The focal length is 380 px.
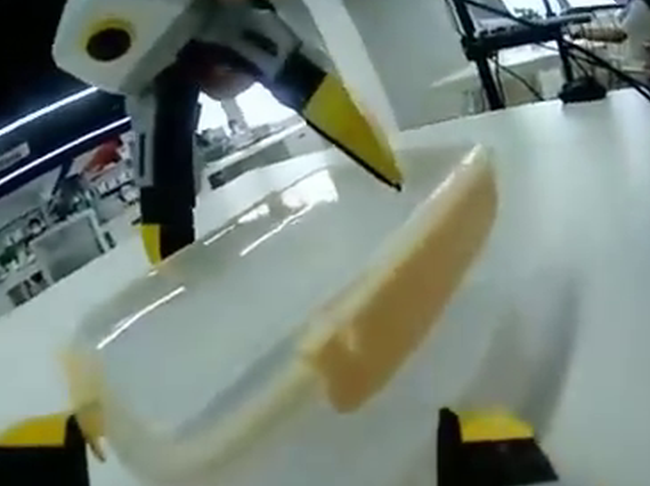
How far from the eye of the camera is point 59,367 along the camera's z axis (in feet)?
1.027

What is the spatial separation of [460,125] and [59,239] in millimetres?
2103

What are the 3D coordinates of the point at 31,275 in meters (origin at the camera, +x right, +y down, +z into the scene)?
(-1.750, 0.202, 1.751)

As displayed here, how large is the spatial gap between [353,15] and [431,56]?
1.384 metres

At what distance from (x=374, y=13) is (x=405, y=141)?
17.206 ft

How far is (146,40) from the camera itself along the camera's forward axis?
0.487ft

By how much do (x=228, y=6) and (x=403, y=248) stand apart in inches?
5.56

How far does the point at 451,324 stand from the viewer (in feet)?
0.625

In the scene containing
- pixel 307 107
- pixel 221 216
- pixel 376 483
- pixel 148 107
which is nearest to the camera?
pixel 376 483

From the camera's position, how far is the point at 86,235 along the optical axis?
187.0 cm

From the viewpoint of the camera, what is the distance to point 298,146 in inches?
123.86

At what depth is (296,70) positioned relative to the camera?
0.144 metres

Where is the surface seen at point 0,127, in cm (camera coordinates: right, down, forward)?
(-400.9, -151.3, 325.7)

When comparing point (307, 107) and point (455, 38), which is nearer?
point (307, 107)

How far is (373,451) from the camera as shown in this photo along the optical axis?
13.5 centimetres

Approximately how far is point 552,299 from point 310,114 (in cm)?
15.1

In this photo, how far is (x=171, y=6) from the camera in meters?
0.139

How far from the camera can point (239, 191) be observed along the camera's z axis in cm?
94.6

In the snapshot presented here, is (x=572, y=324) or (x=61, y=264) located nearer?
(x=572, y=324)

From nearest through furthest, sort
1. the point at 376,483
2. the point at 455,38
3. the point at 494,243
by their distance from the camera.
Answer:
the point at 376,483 < the point at 494,243 < the point at 455,38

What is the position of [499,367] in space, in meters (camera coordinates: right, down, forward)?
(0.080, 0.054, 0.149)

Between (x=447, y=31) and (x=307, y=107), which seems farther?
(x=447, y=31)
